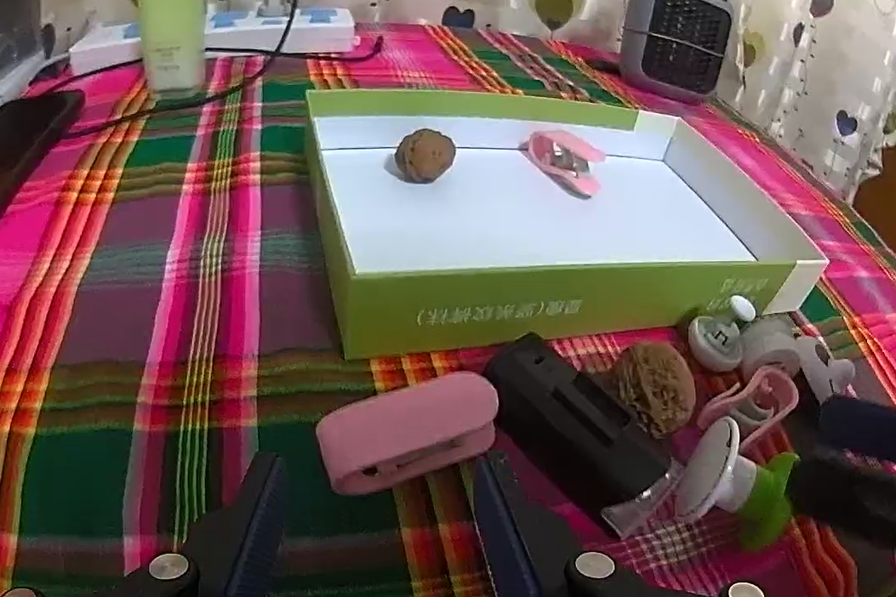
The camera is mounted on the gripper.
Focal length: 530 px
Input: Would rotating the camera to the right push the white power strip further from the centre of view?
1: no
2: yes
Output: 2
Input: Seen from in front of a backlit sign showing this photo, does the white power strip appear to the right or left of the pink clip?
1: left
2: right
Output: 1
Input: Should I tell a person facing the camera to turn to their right from the pink clip to find the walnut?
1: yes
2: no
Output: 1
